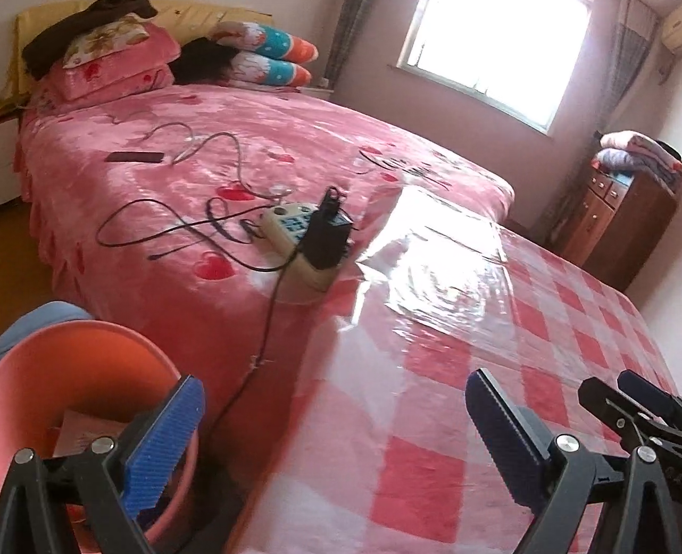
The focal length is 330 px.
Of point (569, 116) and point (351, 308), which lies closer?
point (351, 308)

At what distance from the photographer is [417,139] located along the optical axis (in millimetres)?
1626

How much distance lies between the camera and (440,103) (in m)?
2.389

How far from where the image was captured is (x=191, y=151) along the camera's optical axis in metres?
0.702

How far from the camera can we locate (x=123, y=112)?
904 mm

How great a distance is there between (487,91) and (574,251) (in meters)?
1.564

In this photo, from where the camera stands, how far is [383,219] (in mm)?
390

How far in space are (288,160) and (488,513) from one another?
0.811 metres

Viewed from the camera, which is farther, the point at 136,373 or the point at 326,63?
the point at 326,63

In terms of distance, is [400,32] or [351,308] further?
[400,32]

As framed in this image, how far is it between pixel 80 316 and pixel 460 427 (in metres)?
0.401

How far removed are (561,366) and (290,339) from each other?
0.939ft

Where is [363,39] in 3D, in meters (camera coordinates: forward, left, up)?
(2.428, -0.220, 2.195)

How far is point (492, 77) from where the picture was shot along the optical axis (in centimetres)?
213.0

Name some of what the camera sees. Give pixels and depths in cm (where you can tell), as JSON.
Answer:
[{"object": "pink cover", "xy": [228, 160], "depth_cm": 70.3}, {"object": "pink bin", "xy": [74, 414], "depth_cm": 24.2}, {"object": "power strip", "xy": [296, 240], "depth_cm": 44.3}, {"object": "table", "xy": [446, 414], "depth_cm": 19.6}, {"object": "wooden cabinet", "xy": [620, 224]}]

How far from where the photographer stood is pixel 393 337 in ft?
0.785

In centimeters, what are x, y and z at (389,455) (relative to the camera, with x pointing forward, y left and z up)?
(16.0, -2.7, -9.9)

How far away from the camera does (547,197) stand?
7.268 feet
